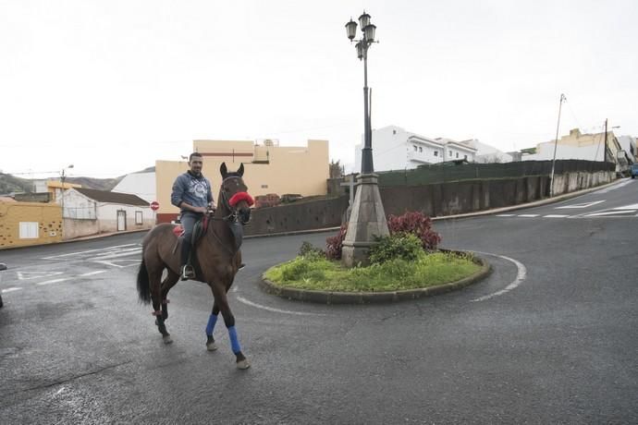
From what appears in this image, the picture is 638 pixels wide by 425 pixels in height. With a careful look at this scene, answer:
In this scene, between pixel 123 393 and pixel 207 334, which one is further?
pixel 207 334

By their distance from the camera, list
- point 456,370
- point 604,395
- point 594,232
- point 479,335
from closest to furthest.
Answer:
point 604,395
point 456,370
point 479,335
point 594,232

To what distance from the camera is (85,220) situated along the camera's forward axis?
37250 mm

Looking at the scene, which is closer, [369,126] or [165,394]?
[165,394]

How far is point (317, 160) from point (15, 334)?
1589 inches

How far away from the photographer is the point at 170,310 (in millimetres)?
6629

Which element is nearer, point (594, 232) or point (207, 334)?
point (207, 334)

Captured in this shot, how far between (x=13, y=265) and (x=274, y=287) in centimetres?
1546

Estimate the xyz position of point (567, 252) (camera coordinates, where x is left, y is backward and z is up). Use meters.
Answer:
(-6.70, -9.05, -1.09)

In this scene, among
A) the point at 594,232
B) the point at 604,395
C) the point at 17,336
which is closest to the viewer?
the point at 604,395

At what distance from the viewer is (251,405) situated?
308 centimetres

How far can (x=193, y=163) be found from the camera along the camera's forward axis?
16.6 feet

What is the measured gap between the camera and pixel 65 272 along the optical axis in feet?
40.8

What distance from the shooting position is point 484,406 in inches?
113

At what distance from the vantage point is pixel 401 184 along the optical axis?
29.3 m

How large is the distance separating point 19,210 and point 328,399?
122ft

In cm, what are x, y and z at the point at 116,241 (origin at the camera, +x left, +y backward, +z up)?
(1612, -2662, -231)

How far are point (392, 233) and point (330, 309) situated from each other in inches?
155

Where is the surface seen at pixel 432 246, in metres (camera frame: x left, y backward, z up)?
(-3.28, -9.72, -0.98)

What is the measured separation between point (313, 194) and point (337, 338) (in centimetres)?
4013

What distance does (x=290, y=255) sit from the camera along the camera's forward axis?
13.3 meters

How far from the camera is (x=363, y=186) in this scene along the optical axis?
892cm

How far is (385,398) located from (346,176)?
1414 inches
